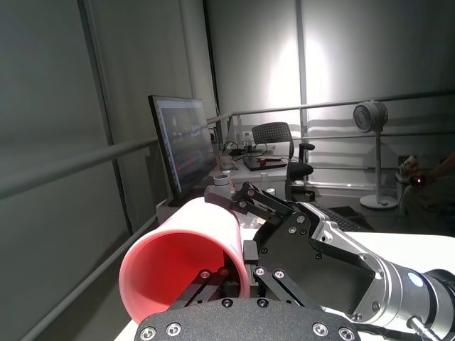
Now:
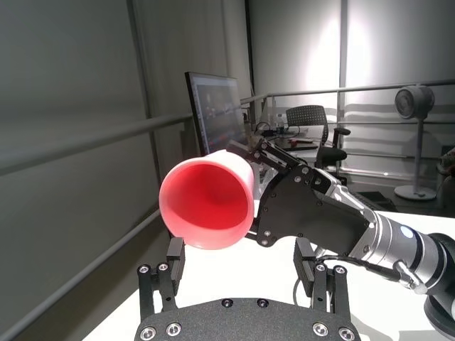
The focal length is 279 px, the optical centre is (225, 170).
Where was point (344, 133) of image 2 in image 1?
[309, 149]
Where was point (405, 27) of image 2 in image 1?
[356, 48]
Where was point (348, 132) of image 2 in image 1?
[313, 147]
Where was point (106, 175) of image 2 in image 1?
[64, 210]
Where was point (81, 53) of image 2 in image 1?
[30, 77]
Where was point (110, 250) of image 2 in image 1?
[69, 298]
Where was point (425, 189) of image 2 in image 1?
[387, 197]
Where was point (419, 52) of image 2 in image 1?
[370, 71]
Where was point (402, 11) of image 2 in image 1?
[351, 33]
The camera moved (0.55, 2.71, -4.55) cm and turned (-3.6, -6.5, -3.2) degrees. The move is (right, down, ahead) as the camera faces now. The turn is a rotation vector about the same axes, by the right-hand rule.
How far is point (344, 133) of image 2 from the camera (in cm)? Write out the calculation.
In image 1: (309, 149)
Lens distortion: small
Corrected for the turn = (309, 149) rotated by (3.6, 6.5, 3.2) degrees = (347, 136)
Shift in x = 347 − 344 = 3 px, too small to triangulate
Depth by eye ≈ 264.8 cm
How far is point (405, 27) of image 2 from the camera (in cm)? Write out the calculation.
In image 1: (356, 48)
Lens distortion: small
Corrected for the turn = (356, 48) rotated by (3.6, 6.5, 3.2) degrees = (410, 27)
Shift in x = 410 − 405 = 5 px, too small to triangulate
Depth by eye ≈ 244.1 cm
